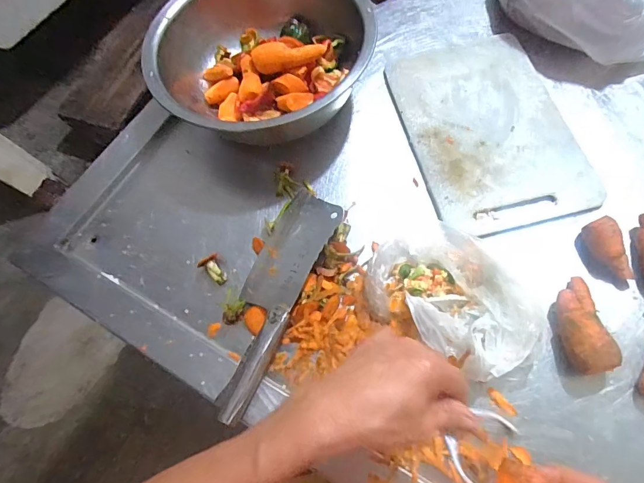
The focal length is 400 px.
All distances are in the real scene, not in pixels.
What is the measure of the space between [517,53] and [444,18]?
15.5 centimetres

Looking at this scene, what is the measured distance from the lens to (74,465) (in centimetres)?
125.7

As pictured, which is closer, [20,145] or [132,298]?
[132,298]

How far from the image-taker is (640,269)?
487 mm

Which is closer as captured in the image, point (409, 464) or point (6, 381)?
point (409, 464)

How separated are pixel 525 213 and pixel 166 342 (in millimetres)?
514

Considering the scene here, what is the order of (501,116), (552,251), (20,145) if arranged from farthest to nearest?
(20,145), (501,116), (552,251)

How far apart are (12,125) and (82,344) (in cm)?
90.2

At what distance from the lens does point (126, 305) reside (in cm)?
56.4

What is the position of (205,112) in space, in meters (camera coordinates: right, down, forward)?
(-0.191, -0.216, 0.671)

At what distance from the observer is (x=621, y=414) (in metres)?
0.450

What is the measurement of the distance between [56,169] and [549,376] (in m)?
1.931

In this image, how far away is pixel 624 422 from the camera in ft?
1.469

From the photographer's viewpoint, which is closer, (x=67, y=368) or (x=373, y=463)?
(x=373, y=463)

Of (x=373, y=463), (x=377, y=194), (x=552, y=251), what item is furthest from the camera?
(x=377, y=194)

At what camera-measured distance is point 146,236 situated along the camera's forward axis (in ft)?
2.008

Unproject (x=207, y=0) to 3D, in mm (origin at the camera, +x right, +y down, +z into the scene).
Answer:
(-192, -409, 672)

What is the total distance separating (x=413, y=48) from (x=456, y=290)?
1.428ft

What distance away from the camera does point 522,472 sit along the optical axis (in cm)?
30.9

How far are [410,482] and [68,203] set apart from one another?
609 millimetres

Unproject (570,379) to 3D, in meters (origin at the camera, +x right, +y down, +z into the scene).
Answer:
(0.298, 0.165, 0.467)

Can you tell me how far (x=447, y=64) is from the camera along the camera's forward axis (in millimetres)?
648

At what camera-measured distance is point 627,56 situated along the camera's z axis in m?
0.567
